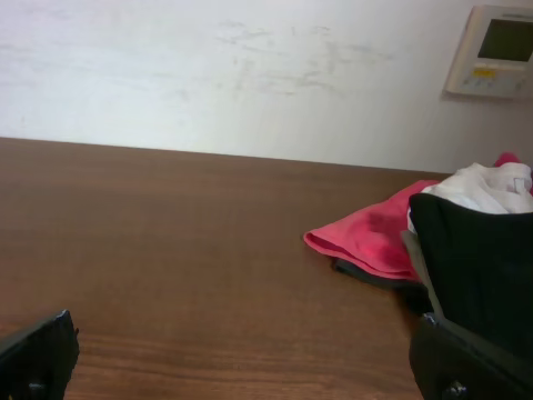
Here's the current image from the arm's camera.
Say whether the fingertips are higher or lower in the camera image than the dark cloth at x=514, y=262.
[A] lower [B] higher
A
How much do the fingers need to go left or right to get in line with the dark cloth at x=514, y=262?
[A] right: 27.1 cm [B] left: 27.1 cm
A
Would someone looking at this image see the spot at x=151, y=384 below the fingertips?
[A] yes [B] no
A
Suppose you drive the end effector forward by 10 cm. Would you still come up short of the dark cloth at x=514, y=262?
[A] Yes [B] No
A
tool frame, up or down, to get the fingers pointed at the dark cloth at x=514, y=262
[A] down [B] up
A
